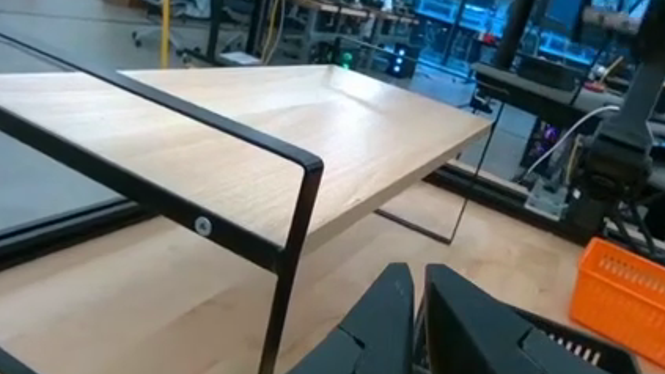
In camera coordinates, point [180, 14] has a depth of 4.086 m.
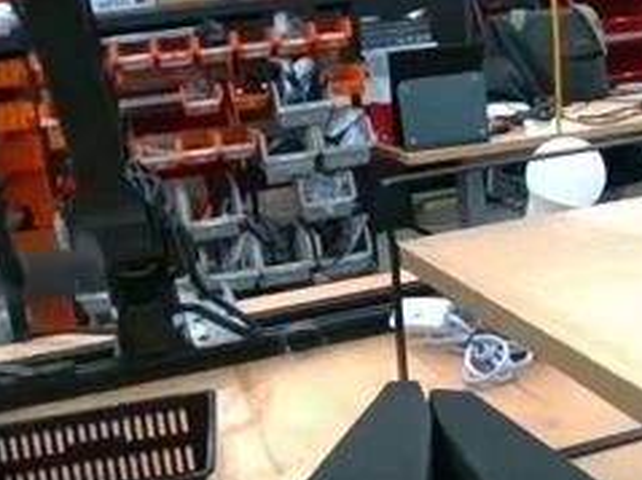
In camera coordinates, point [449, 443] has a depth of 0.085 m.
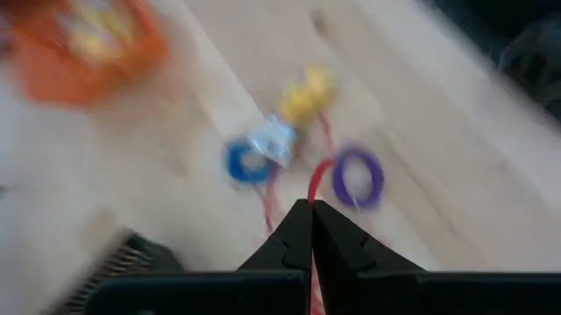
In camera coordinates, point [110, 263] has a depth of 0.266 m.
